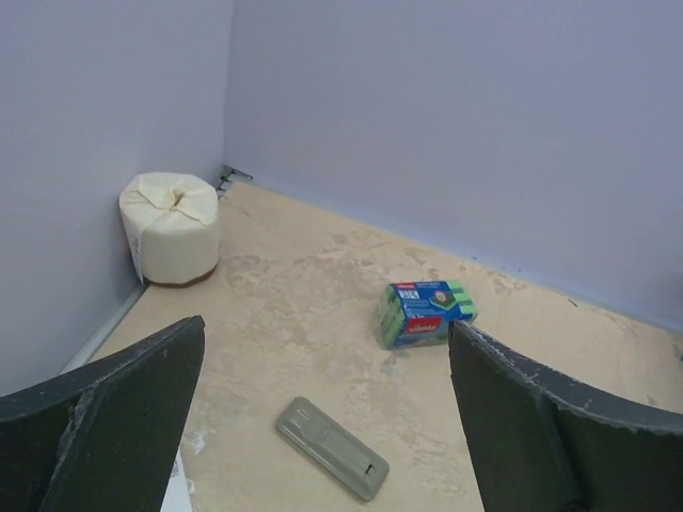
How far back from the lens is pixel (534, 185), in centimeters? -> 68.1
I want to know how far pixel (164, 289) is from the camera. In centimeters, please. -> 56.1
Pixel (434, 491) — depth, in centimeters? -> 46.6
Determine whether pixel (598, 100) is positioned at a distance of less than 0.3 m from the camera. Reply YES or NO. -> NO
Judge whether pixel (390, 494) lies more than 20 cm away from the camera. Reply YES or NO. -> YES
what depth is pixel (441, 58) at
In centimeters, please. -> 59.1
